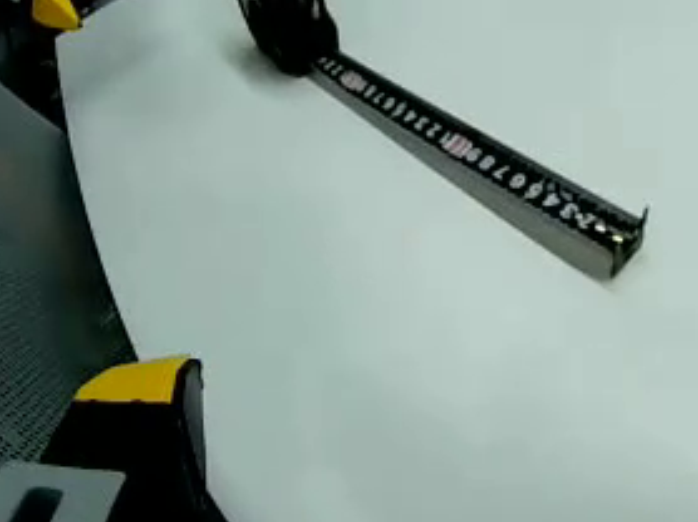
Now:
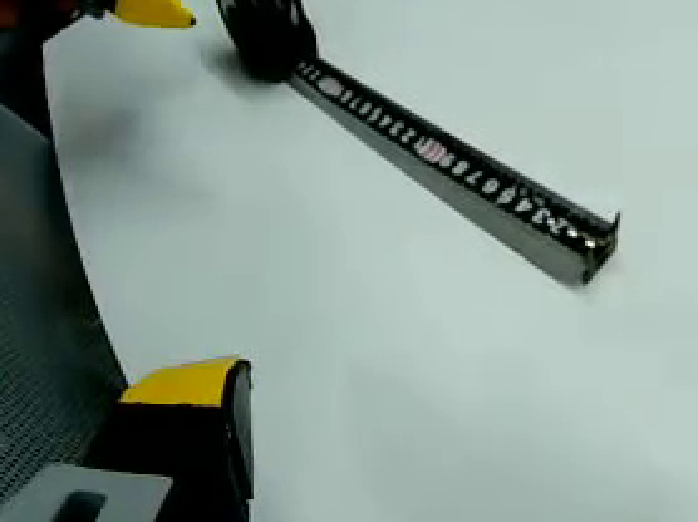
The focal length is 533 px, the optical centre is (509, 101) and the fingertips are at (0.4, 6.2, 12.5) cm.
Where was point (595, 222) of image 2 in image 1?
[623, 217]
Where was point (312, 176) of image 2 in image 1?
[331, 170]
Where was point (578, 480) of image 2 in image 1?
[607, 477]
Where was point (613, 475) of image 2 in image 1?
[642, 473]
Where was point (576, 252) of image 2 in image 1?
[604, 246]
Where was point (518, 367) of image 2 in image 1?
[546, 362]
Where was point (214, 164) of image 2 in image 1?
[230, 157]
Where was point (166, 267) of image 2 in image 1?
[175, 258]
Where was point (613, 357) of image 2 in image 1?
[642, 353]
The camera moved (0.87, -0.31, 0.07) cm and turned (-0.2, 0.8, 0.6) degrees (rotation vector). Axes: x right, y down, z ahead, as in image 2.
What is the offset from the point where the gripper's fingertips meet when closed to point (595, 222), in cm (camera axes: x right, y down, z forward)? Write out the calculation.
Same point in image 1: (623, 217)
Lens distortion: too large to triangulate
Depth by eye ≈ 21.9 cm
Right of the camera = (x − centre x) × depth / focal length = (595 − 509) × 21.9 / 533 = 3.5 cm
Down from the camera = (y − centre y) × depth / focal length = (222 − 101) × 21.9 / 533 = 5.0 cm
From the fingertips = (right, down, depth) − fingertips = (3.5, 5.0, 21.9) − (0.4, 6.2, 12.5) = (3.1, -1.2, 9.4) cm
Would the fingertips close on that exact spot? no
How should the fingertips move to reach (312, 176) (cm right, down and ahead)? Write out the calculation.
Same point in image 1: (331, 170)
Lens distortion: too large to triangulate
Depth by eye ≈ 26.0 cm
Right of the camera ≈ -10.1 cm
Down from the camera ≈ 3.9 cm
From the fingertips = (right, down, depth) − fingertips = (-10.1, 3.9, 26.0) − (0.4, 6.2, 12.5) = (-10.5, -2.3, 13.5) cm
Would the fingertips close on that exact spot? no
